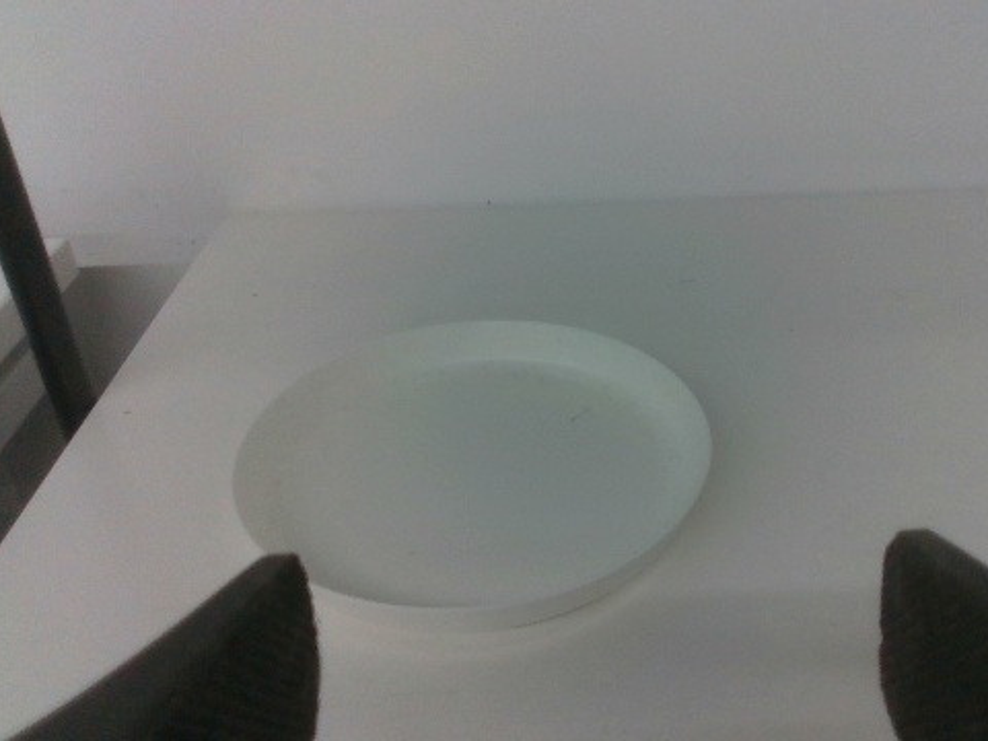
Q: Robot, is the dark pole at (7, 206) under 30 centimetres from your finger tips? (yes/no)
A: No
